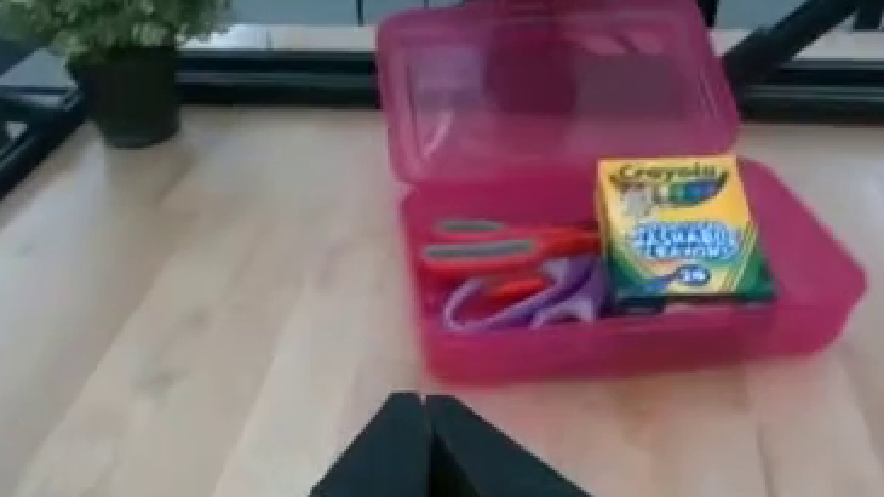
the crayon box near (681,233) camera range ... 390 mm
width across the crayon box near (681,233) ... 71 mm
